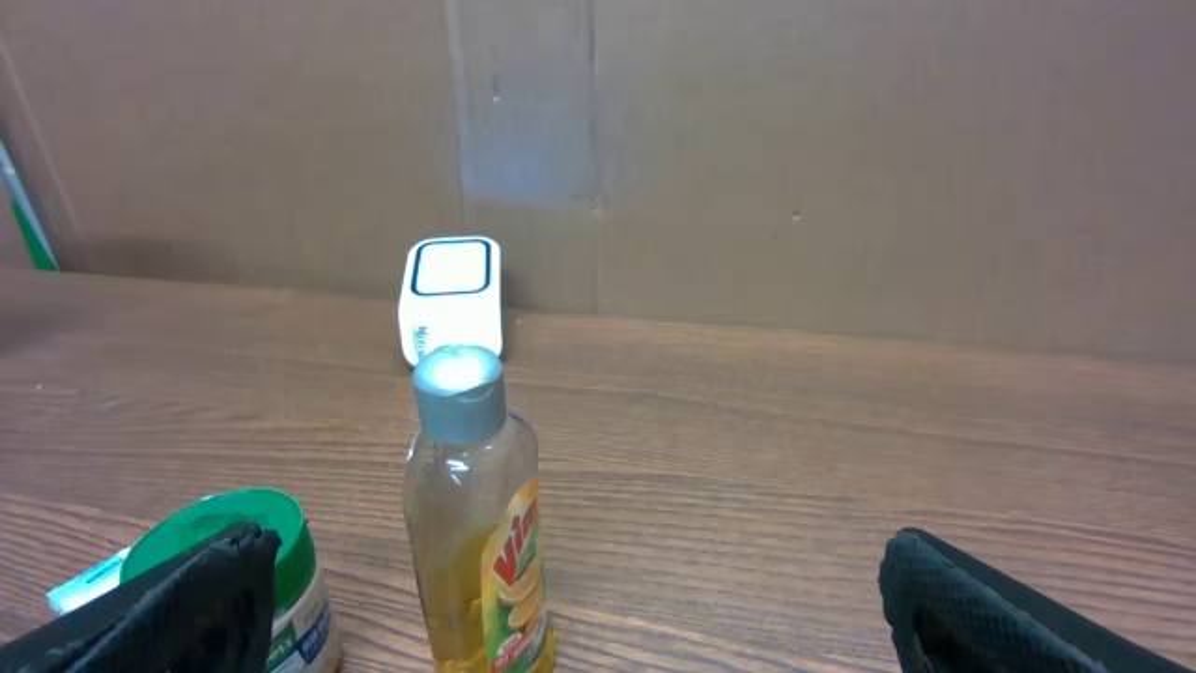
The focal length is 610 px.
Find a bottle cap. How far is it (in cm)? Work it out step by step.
Location: (458, 384)
Opposite edges: (455, 345), (463, 444)
Span in the image = √((463 − 455)² + (444 − 345)²) = 99 px
Actual span ≈ 3.4 cm
Depth = focal length × actual span ÷ span in the image = 610 × 3.4 ÷ 99 = 20.9 cm
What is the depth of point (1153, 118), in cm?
45.6
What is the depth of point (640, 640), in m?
0.294
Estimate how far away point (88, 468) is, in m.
0.428
